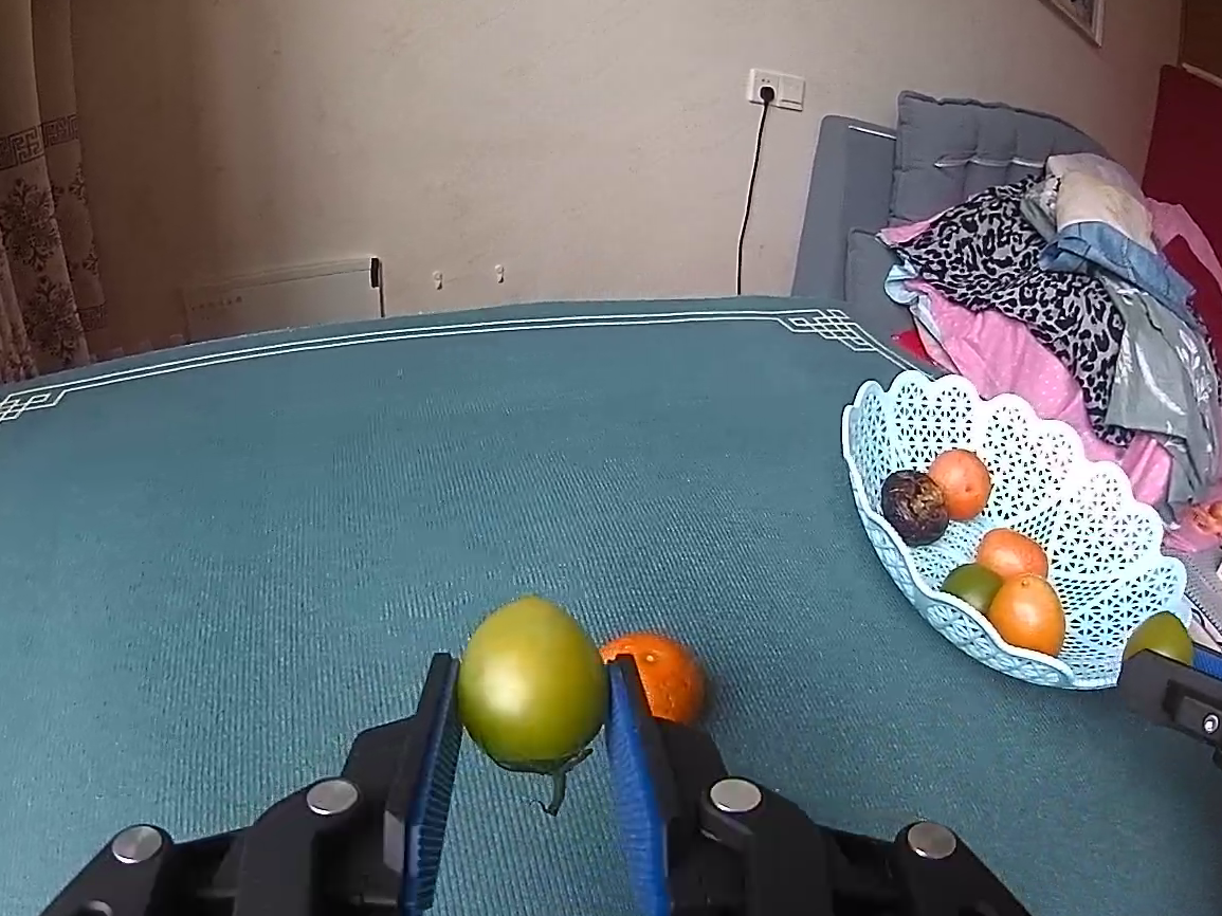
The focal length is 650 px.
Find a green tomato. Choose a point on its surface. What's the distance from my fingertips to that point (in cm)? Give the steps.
Where the fingertips would meet: at (527, 683), depth ≈ 13.1 cm
Green tomato: at (532, 676), depth ≈ 10.8 cm
Ahead = object depth − fingertip depth = 10.8 − 13.1 = -2.3 cm
Right of the fingertips ≈ 0.1 cm
Down from the fingertips ≈ -0.7 cm
Distance = √(ahead² + right² + down²) = √((-2.3)² + 0.1² + (-0.7)²) = 2.4 cm
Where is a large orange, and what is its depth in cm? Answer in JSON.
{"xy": [1002, 551], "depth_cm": 25.1}
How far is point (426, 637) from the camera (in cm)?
24.4
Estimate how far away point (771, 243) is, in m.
1.574
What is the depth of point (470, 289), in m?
1.401
